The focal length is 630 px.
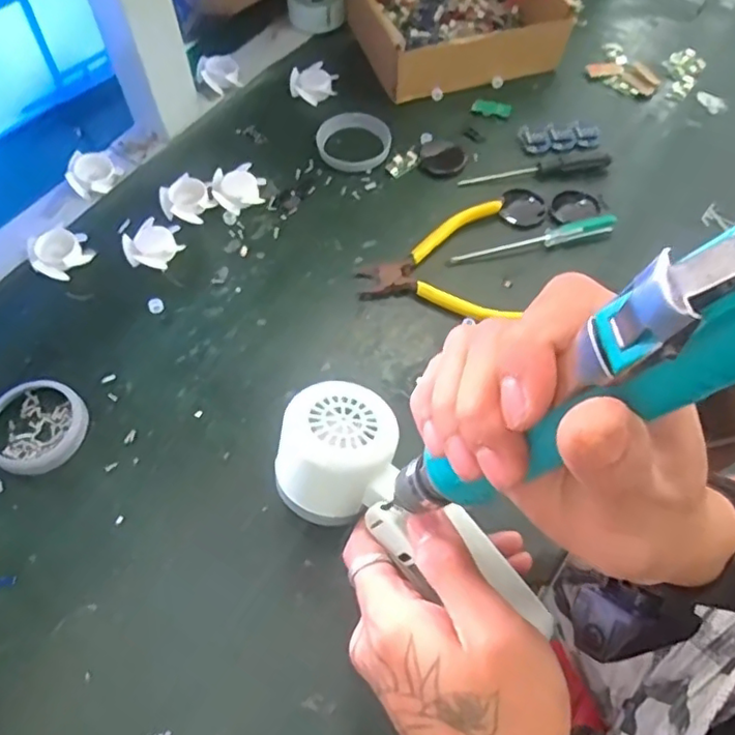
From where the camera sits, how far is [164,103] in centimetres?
47.7

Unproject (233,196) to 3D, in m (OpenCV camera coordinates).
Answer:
(-0.100, -0.128, 0.471)

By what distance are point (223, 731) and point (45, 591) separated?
0.404 feet

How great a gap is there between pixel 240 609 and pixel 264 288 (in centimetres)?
20.9

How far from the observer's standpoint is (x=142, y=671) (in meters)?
0.325

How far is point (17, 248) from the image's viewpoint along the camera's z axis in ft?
1.479

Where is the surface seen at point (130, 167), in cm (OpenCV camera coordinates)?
(-18.3, -15.5, 48.6)

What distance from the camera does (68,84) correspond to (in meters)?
0.526

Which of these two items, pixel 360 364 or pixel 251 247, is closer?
pixel 360 364

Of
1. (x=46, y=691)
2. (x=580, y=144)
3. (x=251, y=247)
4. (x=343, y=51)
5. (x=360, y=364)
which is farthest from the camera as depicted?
(x=343, y=51)

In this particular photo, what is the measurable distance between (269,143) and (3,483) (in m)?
0.313

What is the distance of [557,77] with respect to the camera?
56.0 centimetres

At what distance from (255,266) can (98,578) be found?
0.733 feet

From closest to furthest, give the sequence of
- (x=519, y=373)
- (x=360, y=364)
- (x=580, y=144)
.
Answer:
(x=519, y=373)
(x=360, y=364)
(x=580, y=144)

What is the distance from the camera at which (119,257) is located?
1.465 ft

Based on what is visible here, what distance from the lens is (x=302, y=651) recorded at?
0.330m

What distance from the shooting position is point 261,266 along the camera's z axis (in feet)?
1.464

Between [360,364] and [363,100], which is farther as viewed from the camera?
[363,100]

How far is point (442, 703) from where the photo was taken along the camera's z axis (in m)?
0.252

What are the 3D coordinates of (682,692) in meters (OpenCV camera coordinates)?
(0.244, 0.252, 0.487)

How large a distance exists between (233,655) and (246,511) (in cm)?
7.6

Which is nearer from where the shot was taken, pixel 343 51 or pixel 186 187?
pixel 186 187

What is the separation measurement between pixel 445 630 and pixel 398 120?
0.411 m
